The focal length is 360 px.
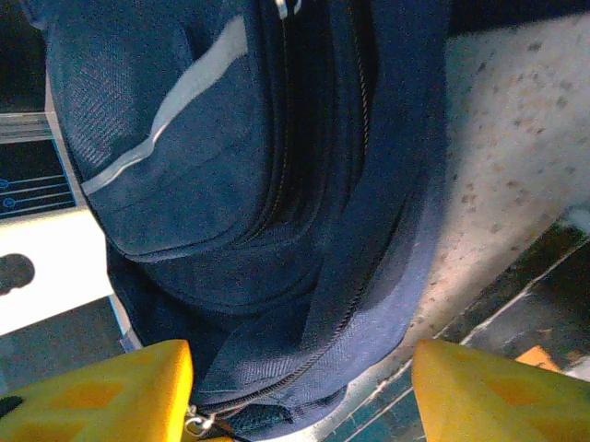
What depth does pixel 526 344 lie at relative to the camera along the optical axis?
0.337 ft

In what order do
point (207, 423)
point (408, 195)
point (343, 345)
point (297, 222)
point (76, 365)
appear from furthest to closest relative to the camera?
1. point (76, 365)
2. point (207, 423)
3. point (297, 222)
4. point (343, 345)
5. point (408, 195)

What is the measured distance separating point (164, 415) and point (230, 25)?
0.334ft

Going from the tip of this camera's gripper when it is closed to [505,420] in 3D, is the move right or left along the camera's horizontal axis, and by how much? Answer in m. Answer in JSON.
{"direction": "right", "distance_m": 0.031}

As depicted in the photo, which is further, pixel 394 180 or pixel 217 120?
pixel 217 120

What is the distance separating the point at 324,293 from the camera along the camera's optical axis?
9.4cm

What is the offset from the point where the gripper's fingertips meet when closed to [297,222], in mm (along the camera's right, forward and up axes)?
(-1, 30, 35)

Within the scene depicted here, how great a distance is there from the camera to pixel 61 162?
69.1 cm

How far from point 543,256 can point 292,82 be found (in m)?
0.085

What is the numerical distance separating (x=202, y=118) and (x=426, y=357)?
0.330 feet

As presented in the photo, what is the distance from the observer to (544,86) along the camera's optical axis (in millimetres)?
96

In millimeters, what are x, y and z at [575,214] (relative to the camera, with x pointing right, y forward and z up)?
(74, 95, 3)

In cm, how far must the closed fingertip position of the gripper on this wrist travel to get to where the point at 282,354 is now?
2.2

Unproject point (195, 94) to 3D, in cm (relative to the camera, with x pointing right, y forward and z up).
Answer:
(-3.4, 12.3, 4.5)

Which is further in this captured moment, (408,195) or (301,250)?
(301,250)

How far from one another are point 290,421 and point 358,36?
0.466 feet

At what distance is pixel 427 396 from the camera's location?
0.084 m

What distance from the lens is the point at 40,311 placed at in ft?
1.338

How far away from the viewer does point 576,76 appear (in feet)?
0.299

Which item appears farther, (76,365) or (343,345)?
(76,365)

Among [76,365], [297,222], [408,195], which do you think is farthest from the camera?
[76,365]

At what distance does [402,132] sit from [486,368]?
0.052 m

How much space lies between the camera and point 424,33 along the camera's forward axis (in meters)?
0.074

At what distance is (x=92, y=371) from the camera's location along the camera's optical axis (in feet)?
0.240

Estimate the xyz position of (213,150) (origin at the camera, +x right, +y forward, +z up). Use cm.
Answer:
(-2.9, 12.6, 2.6)

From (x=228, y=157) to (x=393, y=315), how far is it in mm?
73

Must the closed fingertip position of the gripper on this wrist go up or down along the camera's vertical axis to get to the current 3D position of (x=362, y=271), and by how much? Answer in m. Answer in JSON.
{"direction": "up", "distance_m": 0.024}
